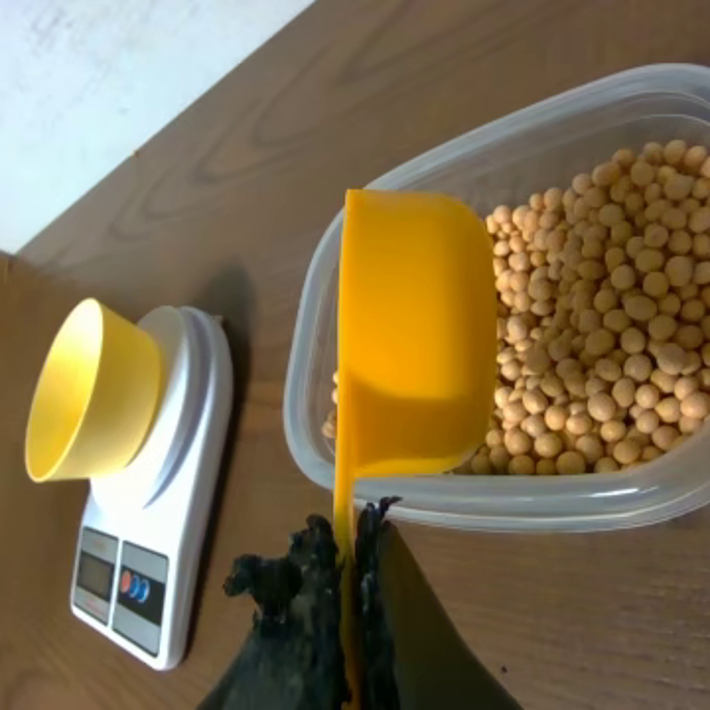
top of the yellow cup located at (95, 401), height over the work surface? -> about 3.4 inches
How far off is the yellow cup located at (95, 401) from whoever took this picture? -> about 14.1 inches
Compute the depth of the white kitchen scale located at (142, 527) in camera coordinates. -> about 15.6 inches
